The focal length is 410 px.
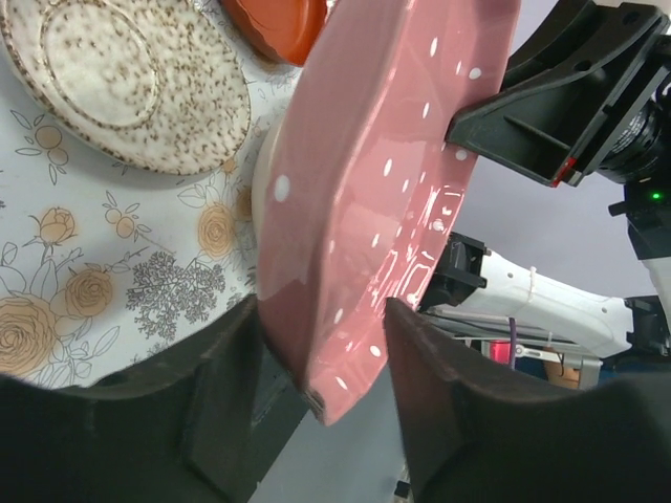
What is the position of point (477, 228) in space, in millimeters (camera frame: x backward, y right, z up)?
(-773, 283, 50)

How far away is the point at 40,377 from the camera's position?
0.20 metres

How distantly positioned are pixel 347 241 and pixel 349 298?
0.119ft

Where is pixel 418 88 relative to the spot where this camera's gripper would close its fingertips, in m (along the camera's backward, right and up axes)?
(-0.004, 0.036, 0.081)

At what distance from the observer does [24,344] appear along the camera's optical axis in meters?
0.20

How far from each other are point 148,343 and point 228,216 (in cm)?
11.2

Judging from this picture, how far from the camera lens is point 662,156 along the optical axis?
0.29m

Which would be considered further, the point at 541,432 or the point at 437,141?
the point at 437,141

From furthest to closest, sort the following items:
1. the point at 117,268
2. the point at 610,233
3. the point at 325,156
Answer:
the point at 610,233 > the point at 117,268 > the point at 325,156

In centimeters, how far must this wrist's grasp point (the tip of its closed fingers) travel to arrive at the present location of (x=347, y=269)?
1.6

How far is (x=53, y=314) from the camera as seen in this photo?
0.21 meters

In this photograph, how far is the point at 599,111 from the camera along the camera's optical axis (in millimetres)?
226

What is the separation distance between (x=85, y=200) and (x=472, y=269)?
15.89 inches

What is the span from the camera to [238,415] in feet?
0.35

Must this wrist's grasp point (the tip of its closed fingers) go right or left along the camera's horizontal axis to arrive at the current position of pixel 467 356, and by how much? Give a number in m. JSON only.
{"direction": "right", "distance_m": 0.032}

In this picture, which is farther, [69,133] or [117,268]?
[117,268]

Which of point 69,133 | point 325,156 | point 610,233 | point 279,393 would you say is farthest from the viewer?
point 610,233

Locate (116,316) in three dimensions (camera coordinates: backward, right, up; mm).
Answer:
(-239, -123, -36)

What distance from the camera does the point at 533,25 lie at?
1.958 feet

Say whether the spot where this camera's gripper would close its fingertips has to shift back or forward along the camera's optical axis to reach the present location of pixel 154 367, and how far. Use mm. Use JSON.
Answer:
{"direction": "back", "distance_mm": 67}

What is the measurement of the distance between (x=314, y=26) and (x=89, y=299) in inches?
12.99

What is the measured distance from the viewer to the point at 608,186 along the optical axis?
64.7 cm

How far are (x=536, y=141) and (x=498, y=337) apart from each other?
22.19 inches

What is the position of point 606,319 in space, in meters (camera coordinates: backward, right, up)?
(-0.482, 0.331, -0.076)

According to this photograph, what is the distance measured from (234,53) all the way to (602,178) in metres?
0.61

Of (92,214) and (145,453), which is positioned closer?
(145,453)

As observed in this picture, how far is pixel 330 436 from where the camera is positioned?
500 millimetres
